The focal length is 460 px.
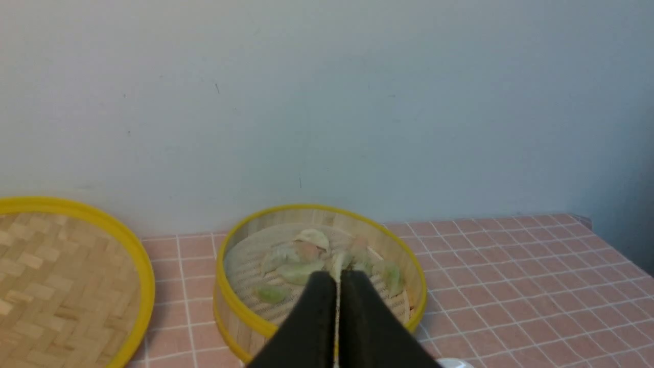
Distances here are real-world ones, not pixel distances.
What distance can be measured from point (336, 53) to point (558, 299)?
0.501 m

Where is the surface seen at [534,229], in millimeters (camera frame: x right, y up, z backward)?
(389, -76, -879)

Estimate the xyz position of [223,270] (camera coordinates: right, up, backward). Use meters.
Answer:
(-0.120, -0.092, -0.523)

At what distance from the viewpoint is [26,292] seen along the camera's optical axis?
1.648 ft

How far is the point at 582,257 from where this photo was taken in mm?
830

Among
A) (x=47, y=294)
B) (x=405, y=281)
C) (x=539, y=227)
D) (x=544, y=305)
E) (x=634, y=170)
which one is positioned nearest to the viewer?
(x=47, y=294)

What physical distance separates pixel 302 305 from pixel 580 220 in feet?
3.378

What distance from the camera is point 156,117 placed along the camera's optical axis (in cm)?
56.3

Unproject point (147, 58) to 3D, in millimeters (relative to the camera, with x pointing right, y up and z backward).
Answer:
(-205, 149, -523)

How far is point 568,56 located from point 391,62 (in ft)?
1.016

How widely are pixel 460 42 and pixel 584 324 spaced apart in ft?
1.461

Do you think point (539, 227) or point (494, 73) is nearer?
point (494, 73)

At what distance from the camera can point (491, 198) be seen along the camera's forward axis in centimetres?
86.0

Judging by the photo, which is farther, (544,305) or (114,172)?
(544,305)

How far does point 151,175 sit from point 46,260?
155 mm

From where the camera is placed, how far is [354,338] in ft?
0.287

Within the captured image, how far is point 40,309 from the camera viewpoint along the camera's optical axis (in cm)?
49.5

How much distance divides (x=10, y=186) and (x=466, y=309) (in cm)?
60.8

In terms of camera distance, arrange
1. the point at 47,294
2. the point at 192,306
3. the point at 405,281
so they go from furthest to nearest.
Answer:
the point at 405,281 → the point at 192,306 → the point at 47,294

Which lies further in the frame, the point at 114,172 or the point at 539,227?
the point at 539,227

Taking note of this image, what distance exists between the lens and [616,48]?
0.755m

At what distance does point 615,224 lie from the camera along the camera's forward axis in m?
1.059

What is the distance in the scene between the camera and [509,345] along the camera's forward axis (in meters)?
0.611
